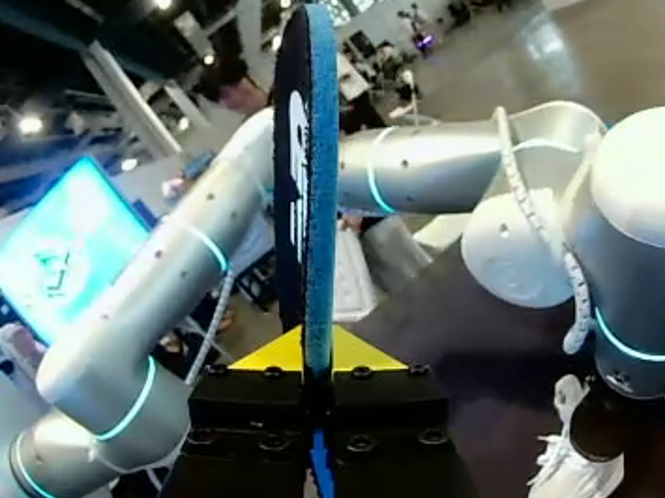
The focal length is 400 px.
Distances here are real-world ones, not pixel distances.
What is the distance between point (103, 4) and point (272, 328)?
5922 mm

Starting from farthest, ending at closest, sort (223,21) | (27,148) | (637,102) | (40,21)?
(223,21)
(27,148)
(40,21)
(637,102)

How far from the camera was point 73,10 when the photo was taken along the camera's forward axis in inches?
177.52

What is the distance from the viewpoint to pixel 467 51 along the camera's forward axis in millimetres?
5838

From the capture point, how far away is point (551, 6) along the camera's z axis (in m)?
4.68

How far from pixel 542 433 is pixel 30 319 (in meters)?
2.52

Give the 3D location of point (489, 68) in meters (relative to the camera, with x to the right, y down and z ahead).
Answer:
(2.270, -2.475, 4.844)

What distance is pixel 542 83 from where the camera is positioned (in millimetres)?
3355

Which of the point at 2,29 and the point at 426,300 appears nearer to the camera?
the point at 426,300

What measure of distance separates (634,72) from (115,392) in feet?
11.79

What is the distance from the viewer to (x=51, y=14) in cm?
398.5

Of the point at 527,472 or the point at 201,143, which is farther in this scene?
the point at 201,143

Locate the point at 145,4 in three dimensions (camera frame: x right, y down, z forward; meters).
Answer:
(-3.343, -4.190, 5.397)

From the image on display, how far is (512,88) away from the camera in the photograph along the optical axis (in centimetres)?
378.4

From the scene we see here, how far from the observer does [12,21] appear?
3.21 m

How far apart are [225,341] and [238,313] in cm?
45.4

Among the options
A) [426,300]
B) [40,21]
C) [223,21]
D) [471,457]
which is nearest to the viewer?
[471,457]

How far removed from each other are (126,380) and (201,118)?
290.19 inches

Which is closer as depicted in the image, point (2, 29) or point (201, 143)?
point (2, 29)

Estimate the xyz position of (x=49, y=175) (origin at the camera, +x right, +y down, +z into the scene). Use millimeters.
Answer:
(-5774, -1270, 6458)

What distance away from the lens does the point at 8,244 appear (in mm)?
1700

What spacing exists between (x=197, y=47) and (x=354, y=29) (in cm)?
324.1

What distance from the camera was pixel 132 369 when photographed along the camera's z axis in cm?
36.8
